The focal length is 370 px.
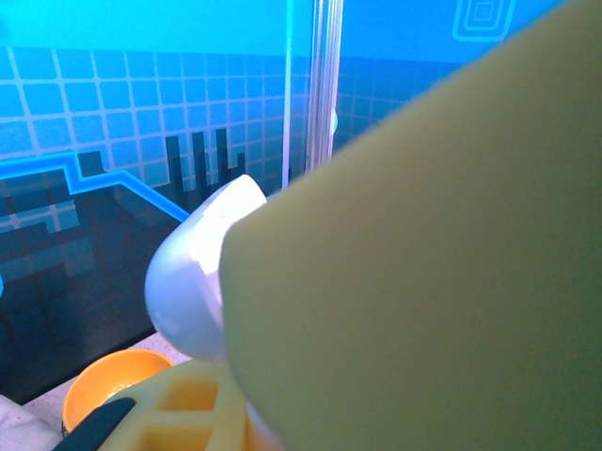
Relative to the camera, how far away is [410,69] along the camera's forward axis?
0.591 m

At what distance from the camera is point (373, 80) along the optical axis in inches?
25.04

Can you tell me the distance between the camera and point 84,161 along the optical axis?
1.404 feet

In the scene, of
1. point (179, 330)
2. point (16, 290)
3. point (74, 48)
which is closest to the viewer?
point (179, 330)

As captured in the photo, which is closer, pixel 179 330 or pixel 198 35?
pixel 179 330

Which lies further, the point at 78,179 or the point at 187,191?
the point at 187,191

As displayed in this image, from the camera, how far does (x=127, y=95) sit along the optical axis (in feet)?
1.453

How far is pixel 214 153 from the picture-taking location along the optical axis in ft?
1.869

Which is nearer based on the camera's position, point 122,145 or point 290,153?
point 122,145

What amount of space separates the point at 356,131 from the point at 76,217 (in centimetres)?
48.1

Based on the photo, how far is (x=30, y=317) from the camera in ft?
1.418

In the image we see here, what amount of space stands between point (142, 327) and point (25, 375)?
15.2cm

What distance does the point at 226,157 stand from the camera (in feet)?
1.934

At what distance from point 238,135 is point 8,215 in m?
0.325

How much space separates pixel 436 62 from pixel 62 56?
50.2 cm

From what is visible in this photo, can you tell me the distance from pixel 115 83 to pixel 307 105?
14.08 inches

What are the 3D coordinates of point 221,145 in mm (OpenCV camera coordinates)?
(-125, -125, 574)

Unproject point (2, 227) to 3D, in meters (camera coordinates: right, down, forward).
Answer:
(-0.317, 0.003, 0.385)

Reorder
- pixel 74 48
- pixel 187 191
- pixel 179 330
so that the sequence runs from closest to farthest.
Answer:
pixel 179 330, pixel 74 48, pixel 187 191

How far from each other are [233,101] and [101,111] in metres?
0.200

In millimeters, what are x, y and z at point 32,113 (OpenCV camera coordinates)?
(-279, -116, 376)

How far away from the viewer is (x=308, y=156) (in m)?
0.739

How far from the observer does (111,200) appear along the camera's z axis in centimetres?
46.7
